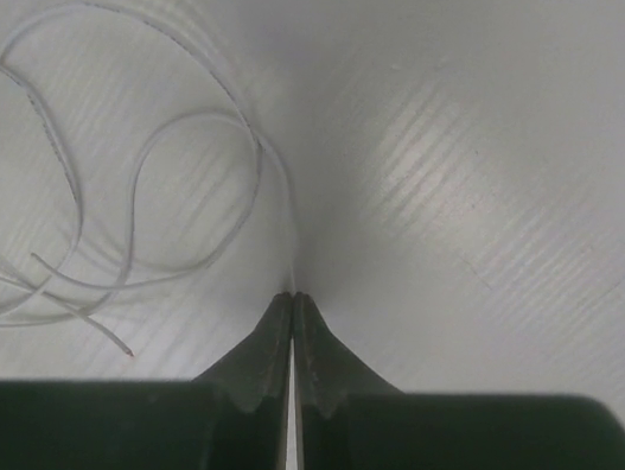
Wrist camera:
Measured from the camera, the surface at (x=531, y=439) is 1.2 inches away.
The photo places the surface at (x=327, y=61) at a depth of 5.0 inches.
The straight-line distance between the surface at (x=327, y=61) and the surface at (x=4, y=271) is 4.9 inches.
